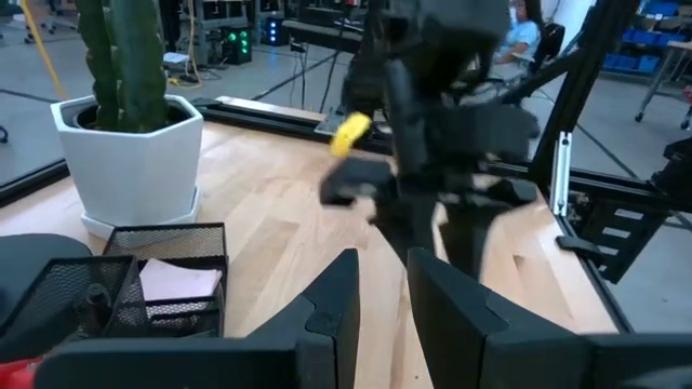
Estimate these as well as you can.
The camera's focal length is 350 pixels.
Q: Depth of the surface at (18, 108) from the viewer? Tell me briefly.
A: Around 277.3 centimeters.
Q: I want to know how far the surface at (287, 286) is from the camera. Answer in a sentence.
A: Its depth is about 36.7 centimeters.
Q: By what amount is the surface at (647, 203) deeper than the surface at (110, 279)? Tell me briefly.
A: Looks like 39.3 centimeters.
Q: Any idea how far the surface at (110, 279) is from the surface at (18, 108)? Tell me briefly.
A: Looks like 362.8 centimeters.
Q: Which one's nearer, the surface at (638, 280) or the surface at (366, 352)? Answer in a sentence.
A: The surface at (366, 352) sits closer.
